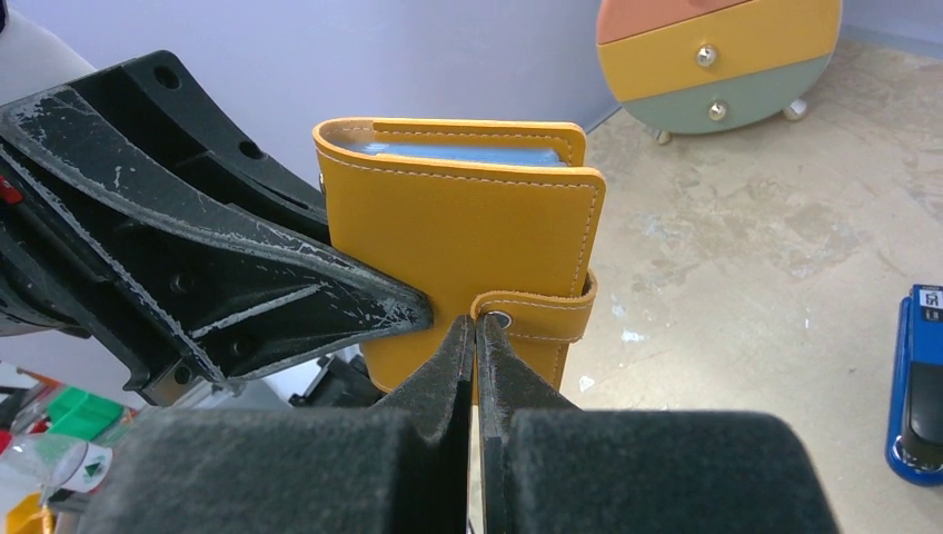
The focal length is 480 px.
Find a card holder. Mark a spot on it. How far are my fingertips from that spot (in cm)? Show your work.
Where the fingertips would meet: at (475, 324), depth ≈ 15.0 cm
Card holder: at (476, 228), depth ≈ 12.9 cm
Ahead = object depth − fingertip depth = 12.9 − 15.0 = -2.1 cm
Right of the fingertips ≈ 0.1 cm
Down from the fingertips ≈ -2.8 cm
Straight-line distance = √(ahead² + right² + down²) = √((-2.1)² + 0.1² + (-2.8)²) = 3.5 cm
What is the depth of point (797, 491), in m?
0.031
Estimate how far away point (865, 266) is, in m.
0.440
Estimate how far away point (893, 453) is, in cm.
35.3
